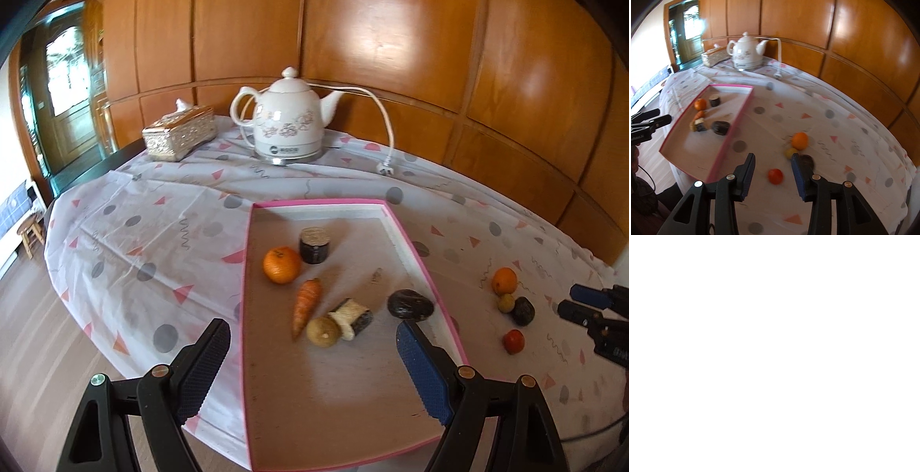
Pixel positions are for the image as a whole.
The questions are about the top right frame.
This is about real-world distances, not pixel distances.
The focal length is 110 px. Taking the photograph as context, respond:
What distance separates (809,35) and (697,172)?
0.579 m

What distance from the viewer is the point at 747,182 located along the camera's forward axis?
79mm

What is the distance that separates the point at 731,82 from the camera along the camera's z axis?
409 millimetres

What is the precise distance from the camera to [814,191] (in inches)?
2.55

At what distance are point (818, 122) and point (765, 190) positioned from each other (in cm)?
23.2

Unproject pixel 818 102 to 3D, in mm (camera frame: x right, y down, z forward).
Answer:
(147, -76, 336)

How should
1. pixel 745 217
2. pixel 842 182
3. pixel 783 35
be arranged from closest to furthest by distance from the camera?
pixel 745 217 < pixel 842 182 < pixel 783 35

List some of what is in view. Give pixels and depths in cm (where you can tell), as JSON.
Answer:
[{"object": "dark fruit", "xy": [809, 161], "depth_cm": 20.9}, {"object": "pink-rimmed tray", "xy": [741, 112], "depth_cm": 27.7}, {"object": "red tomato", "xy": [775, 176], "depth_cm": 19.0}, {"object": "small yellow fruit", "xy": [790, 152]}]

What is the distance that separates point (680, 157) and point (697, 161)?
6.3 cm

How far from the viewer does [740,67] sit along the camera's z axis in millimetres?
476

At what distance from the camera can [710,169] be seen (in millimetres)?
168

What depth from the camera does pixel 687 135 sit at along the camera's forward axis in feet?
0.789

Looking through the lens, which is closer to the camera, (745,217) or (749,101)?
(745,217)

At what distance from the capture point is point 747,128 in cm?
27.3

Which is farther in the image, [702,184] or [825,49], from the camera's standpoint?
[825,49]

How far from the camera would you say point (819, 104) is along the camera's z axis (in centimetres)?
33.5

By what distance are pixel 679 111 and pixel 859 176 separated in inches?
24.06

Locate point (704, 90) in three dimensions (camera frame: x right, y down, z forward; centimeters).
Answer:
(-25.0, -13.2, 33.5)
